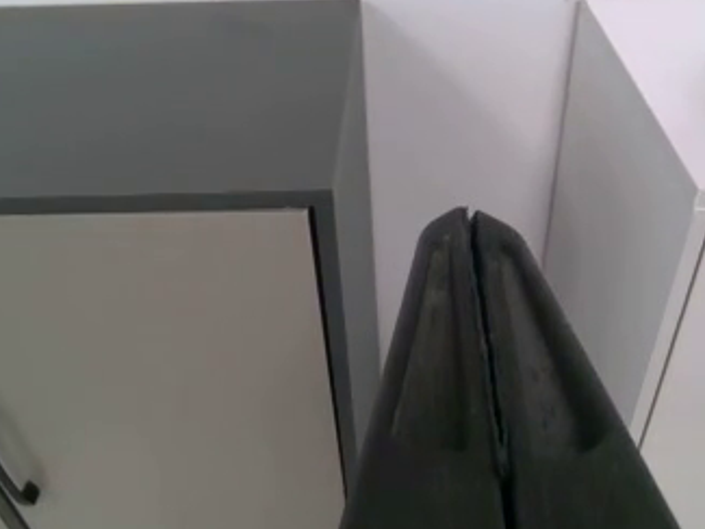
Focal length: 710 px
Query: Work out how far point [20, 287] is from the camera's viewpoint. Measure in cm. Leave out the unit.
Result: 39.6
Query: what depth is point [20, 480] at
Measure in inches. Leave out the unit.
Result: 20.3
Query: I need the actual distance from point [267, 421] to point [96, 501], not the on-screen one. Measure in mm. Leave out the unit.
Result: 163
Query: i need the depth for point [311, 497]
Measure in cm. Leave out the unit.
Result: 50.6
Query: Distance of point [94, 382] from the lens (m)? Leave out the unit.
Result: 0.441
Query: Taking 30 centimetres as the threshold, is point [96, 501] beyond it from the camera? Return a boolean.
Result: True
